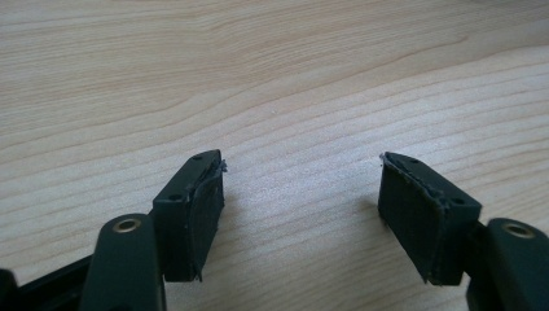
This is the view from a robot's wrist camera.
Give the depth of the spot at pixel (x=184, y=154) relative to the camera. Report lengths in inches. It's 6 inches away.
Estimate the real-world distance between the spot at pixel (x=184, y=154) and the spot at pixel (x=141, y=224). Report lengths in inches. That's roughly 3 inches.
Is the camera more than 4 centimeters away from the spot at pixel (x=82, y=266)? Yes.
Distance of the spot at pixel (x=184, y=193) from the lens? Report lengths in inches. It's roughly 3 inches from the lens.
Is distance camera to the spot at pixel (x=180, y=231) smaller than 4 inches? Yes.
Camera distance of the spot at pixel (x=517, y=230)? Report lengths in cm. About 6 centimeters from the camera.
